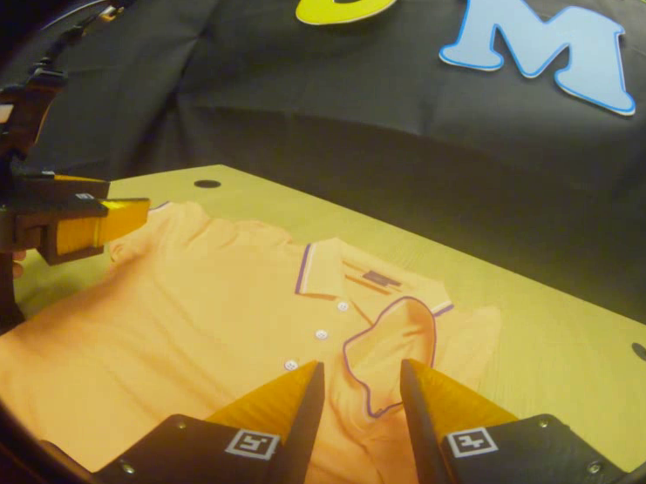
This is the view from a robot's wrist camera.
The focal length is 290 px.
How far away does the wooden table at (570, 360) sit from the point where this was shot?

approximately 194 millimetres

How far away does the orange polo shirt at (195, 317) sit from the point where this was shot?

approximately 194 millimetres

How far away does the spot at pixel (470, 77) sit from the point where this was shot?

approximately 360 millimetres

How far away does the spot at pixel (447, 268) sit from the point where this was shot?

approximately 389 millimetres

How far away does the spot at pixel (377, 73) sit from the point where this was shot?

approximately 449 millimetres

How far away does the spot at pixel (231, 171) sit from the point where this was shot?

approximately 694 millimetres

